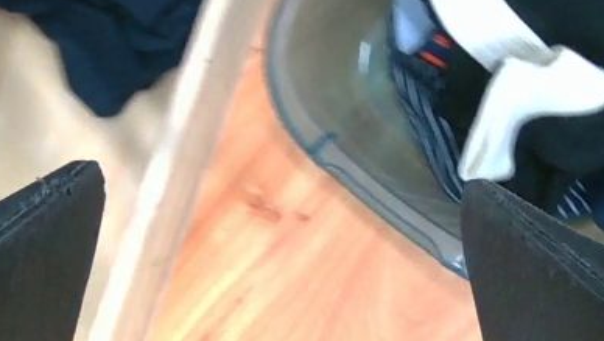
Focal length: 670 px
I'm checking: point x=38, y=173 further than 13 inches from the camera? Yes
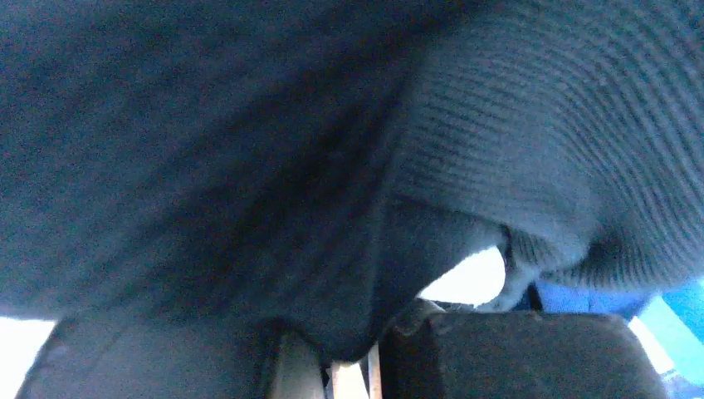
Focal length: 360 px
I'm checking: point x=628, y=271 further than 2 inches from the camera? Yes
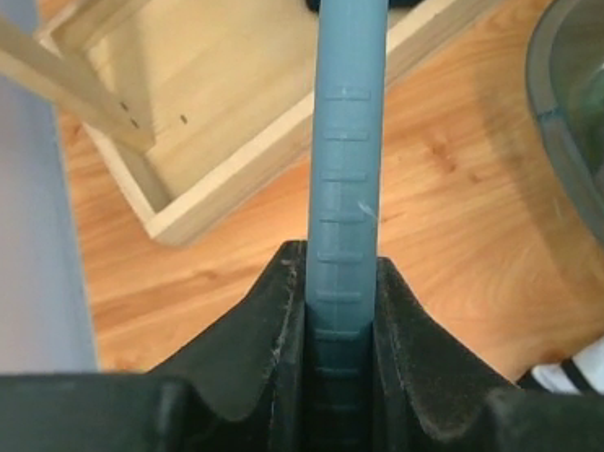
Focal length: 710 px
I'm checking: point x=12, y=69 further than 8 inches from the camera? Yes
